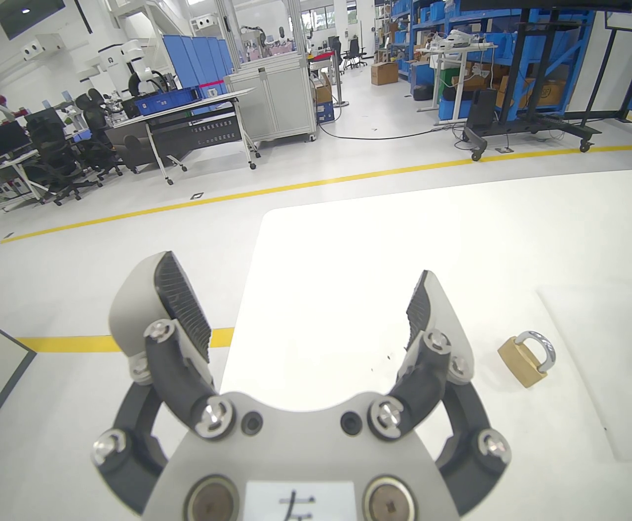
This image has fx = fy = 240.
Input: By what amount is the surface at <397, 229> deeper than the padlock near <528, 361>?
Output: 0.21 meters.
Input: By what amount is the surface at <406, 193> deeper than the surface at <534, 319>?
Output: 0.22 meters.
Input: By what amount is the surface at <418, 71> deeper than the surface at <460, 44>?
Output: 1.51 meters.
Input: By what amount is the surface at <71, 163> deeper than the surface at <77, 215>?
Output: 0.48 meters.
Input: How far from the padlock near <528, 361> is the surface at <406, 193>?
Output: 0.37 meters.
Input: How much distance lies between the surface at <71, 163> and the surface at <77, 215>, point to point?
Output: 1.17 meters.
